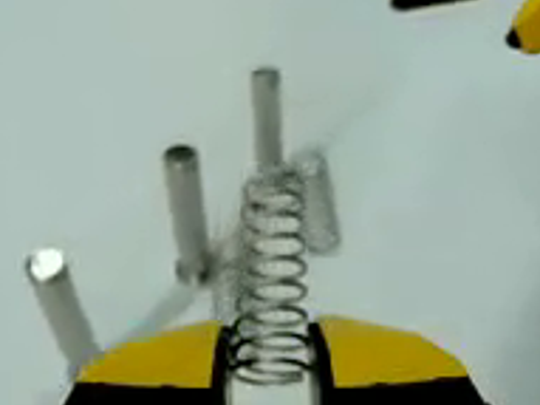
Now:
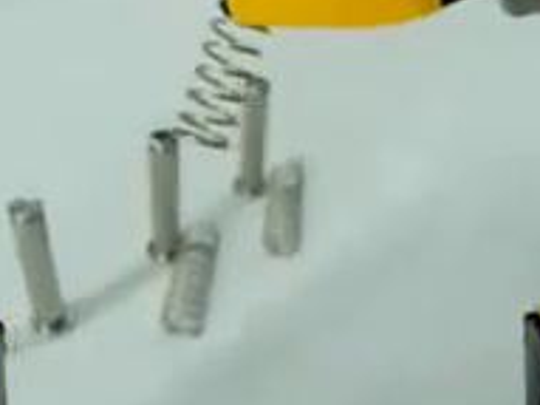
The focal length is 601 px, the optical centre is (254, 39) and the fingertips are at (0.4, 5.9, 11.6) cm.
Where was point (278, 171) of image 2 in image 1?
[297, 162]
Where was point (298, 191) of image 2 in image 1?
[323, 180]
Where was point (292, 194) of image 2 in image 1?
[318, 184]
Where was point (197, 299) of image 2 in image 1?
[241, 316]
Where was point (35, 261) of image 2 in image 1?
[64, 318]
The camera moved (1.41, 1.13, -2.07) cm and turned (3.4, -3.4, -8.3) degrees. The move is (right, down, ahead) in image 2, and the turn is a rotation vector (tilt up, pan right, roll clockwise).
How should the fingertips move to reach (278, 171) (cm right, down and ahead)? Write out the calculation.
Same point in image 1: (297, 162)
Lens distortion: small
Without the rotation = (297, 162) rotated by (-3.4, 3.4, 8.3) degrees = (313, 208)
Shift in y = 208 - 171 = 37 px
Pixels from centre = 208 - 39 = 169 px
Depth = (focal length * move down - pixels from centre * move ahead) / shift = (601 * 1.13 - 169 * (-2.07)) / 37 = (679.13 - (-349.83)) / 37 = 1028.96 / 37 = 27.8 cm
Right of the camera = (x - centre x) * depth / focal length = (278 - 254) * 27.8 / 601 = 1.1 cm
Down from the camera = (y - centre y) * depth / focal length = (171 - 39) * 27.8 / 601 = 6.1 cm
From the fingertips = (right, down, depth) - fingertips = (1.1, 6.1, 27.8) - (0.4, 5.9, 11.6) = (0.7, 0.2, 16.2) cm
Between the fingers? no
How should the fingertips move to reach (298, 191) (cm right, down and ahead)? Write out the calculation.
Same point in image 1: (323, 180)
Lens distortion: small
Without the rotation = (323, 180) rotated by (-3.4, 3.4, 8.3) degrees = (336, 231)
Shift in y = 231 - 191 = 40 px
Pixels from centre = 231 - 39 = 192 px
Depth = (focal length * move down - pixels from centre * move ahead) / shift = (601 * 1.13 - 192 * (-2.07)) / 40 = (679.13 - (-397.44)) / 40 = 1076.57 / 40 = 26.9 cm
Right of the camera ≈ 2.0 cm
Down from the camera ≈ 7.0 cm
From the fingertips = (right, down, depth) - fingertips = (2.0, 7.0, 26.9) - (0.4, 5.9, 11.6) = (1.6, 1.1, 15.3) cm
Between the fingers? no
